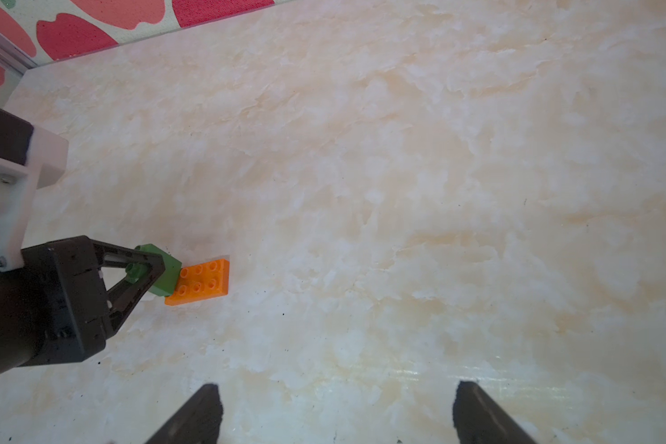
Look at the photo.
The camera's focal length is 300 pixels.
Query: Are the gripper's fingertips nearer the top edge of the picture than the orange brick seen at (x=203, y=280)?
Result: no
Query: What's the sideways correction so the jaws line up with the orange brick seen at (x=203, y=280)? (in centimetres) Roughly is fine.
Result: 13 cm left
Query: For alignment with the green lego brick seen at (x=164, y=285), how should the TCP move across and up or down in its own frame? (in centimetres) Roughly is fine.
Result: 15 cm left, then 7 cm down
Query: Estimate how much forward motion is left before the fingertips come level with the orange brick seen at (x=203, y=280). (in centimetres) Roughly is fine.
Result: 18 cm
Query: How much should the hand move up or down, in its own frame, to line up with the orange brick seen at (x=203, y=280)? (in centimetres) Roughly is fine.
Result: 8 cm down
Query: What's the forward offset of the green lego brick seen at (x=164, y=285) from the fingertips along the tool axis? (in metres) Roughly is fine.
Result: 0.16 m
